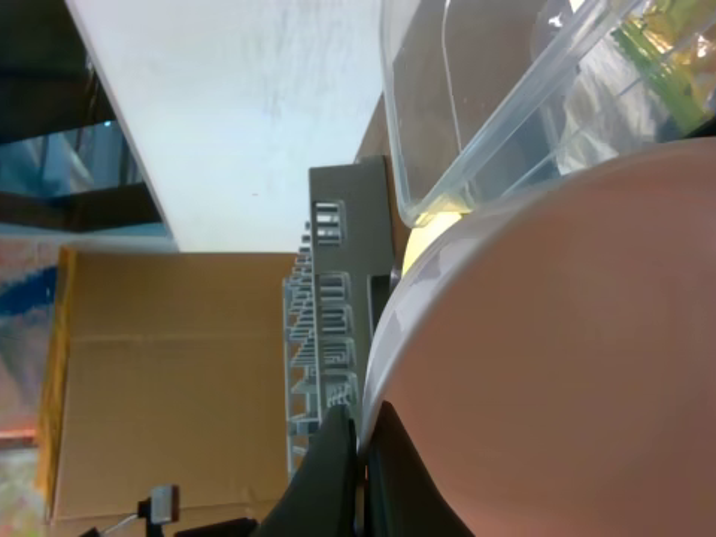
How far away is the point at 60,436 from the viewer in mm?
1084

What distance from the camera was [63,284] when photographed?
115.4 centimetres

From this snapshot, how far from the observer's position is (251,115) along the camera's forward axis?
2.230 ft

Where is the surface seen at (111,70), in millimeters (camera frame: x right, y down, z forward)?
(-300, -240, 579)

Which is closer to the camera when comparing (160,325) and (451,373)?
(451,373)

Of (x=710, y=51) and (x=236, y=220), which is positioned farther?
(x=236, y=220)

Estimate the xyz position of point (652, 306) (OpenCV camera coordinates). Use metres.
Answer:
(0.078, 0.010, 0.128)

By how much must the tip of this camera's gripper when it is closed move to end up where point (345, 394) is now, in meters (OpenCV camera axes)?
(-0.013, 0.104, 0.440)

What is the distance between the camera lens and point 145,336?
1.16m

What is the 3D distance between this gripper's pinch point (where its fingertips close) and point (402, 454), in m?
0.03

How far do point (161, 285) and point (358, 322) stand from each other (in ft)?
2.60

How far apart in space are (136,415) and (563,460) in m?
1.17

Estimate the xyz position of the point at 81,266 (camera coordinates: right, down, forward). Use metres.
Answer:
(-0.676, -0.006, 1.168)

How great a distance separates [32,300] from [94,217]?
24.5 centimetres

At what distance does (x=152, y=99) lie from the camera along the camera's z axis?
0.64m

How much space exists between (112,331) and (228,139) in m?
0.67

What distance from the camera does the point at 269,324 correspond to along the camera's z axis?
47.23 inches

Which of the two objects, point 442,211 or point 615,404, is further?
point 442,211

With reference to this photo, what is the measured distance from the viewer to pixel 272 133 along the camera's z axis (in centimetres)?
72.8

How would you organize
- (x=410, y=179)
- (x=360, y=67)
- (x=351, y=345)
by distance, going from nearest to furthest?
(x=410, y=179) < (x=351, y=345) < (x=360, y=67)

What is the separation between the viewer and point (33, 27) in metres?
1.00

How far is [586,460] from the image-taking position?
138 millimetres

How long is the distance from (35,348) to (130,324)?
218 mm

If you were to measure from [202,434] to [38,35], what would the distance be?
0.95 metres

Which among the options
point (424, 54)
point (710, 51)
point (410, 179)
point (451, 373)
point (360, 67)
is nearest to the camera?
point (451, 373)

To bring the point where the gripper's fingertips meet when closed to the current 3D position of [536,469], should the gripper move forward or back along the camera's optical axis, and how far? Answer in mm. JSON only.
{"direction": "forward", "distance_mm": 41}

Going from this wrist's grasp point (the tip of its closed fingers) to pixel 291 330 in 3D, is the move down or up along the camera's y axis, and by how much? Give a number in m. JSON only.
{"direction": "down", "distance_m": 0.090}
